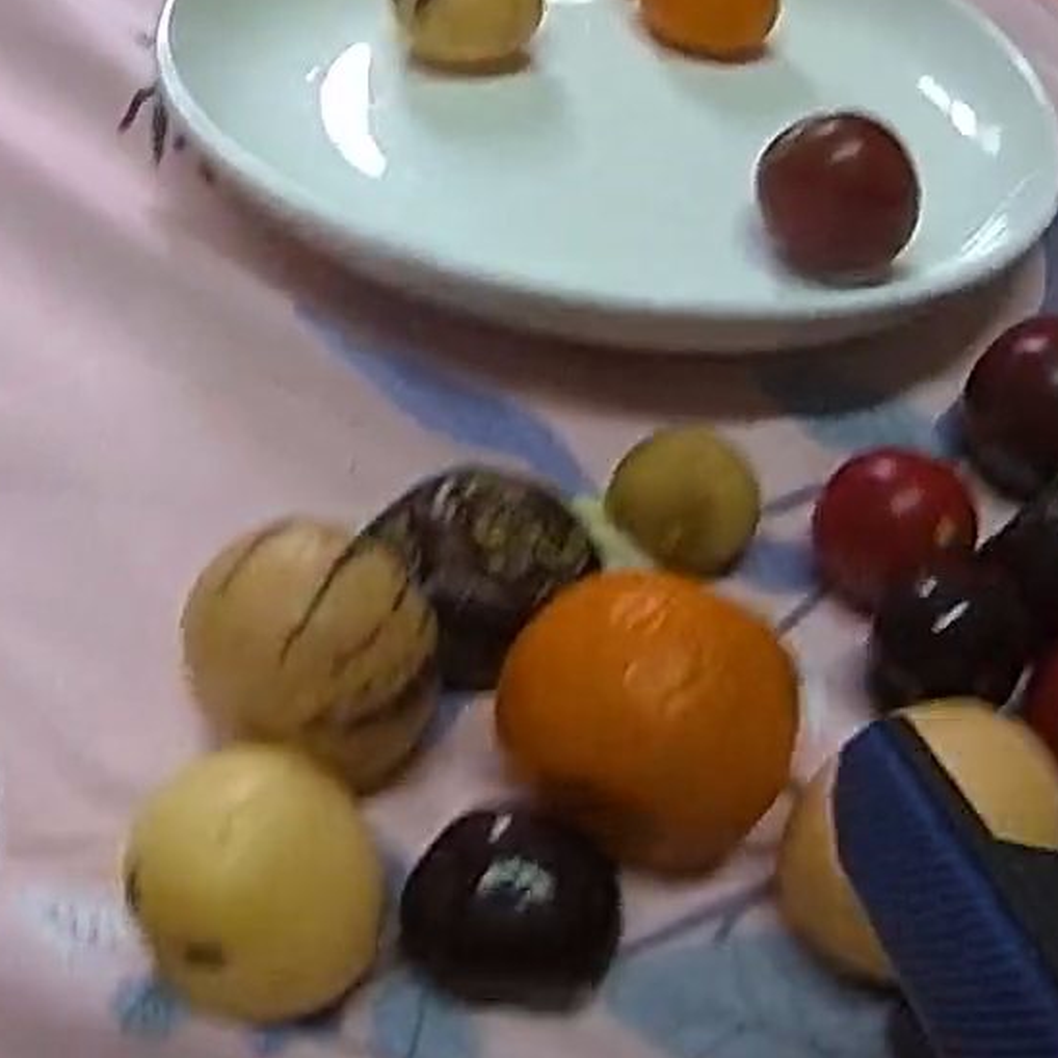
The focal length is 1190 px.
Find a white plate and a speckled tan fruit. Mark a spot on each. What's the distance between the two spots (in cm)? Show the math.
White plate: pixel (582, 191), depth: about 30.4 cm
Speckled tan fruit: pixel (305, 627), depth: about 16.8 cm
Offset across the image: about 10.6 cm
Depth offset = 30.4 - 16.8 = 13.6 cm
Total distance = sqrt(offset across the image^2 + depth offset^2) = sqrt(10.6^2 + 13.6^2) = 17.2 cm
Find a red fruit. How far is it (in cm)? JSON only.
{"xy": [893, 513], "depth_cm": 20.0}
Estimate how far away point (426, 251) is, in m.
0.235
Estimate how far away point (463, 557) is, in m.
0.199
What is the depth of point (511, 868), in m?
0.158
